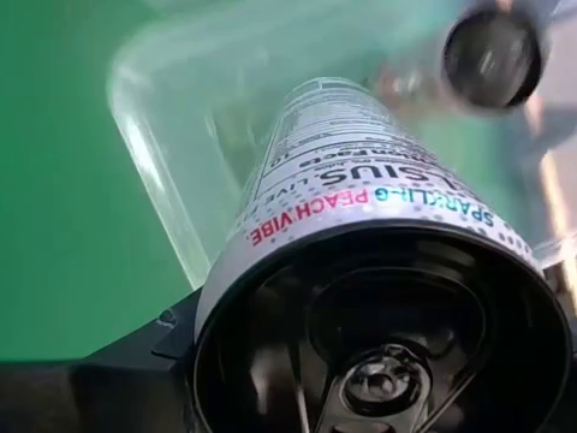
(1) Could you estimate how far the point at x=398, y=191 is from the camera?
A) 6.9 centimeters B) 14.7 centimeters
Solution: A) 6.9 centimeters
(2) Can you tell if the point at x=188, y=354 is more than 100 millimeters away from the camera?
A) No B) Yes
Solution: A) No
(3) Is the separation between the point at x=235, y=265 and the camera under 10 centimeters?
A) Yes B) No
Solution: A) Yes
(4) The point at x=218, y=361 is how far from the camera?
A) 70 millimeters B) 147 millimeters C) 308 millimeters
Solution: A) 70 millimeters
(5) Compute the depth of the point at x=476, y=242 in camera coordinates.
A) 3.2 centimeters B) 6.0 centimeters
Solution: B) 6.0 centimeters
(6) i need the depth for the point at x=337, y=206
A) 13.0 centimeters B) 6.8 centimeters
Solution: B) 6.8 centimeters
